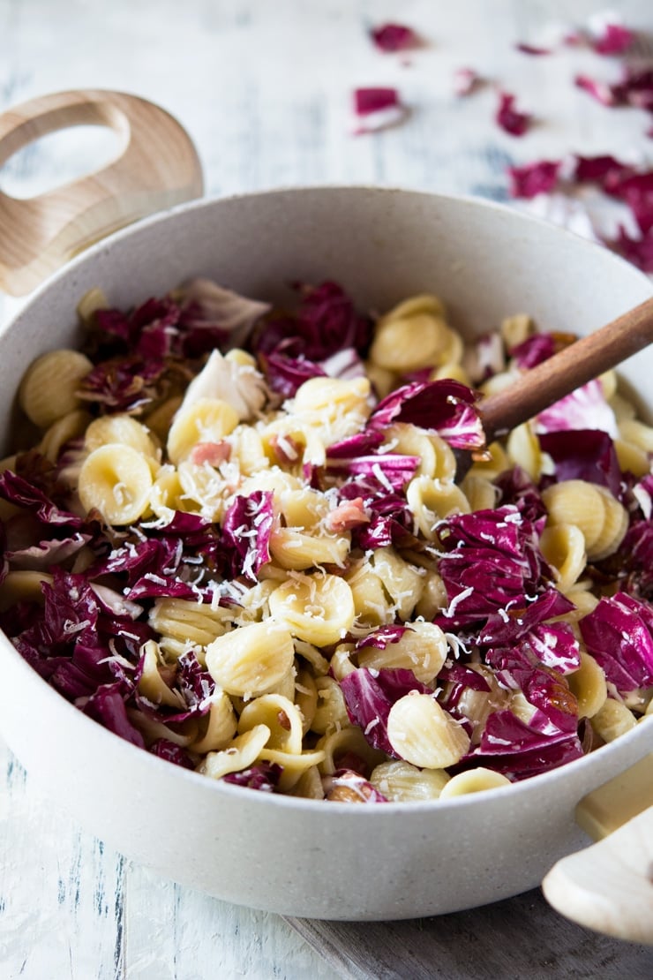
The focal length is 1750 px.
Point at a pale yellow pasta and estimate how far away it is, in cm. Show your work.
Location: (410, 652)
Edges: (358, 660), (447, 647)
Apparent size = √((447 - 358)² + (660 - 647)²) = 90 px
True size ≈ 2.4 cm
Depth = focal length · true size / apparent size = 1750 · 2.4 / 90 = 46.7 cm
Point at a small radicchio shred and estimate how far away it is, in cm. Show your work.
Location: (521, 748)
Edges: (464, 757), (581, 750)
Apparent size = √((581 - 464)² + (757 - 750)²) = 117 px
True size ≈ 3.0 cm
Depth = focal length · true size / apparent size = 1750 · 3.0 / 117 = 44.9 cm
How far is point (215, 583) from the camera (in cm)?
48.5
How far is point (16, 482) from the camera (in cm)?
50.0
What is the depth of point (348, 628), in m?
0.47
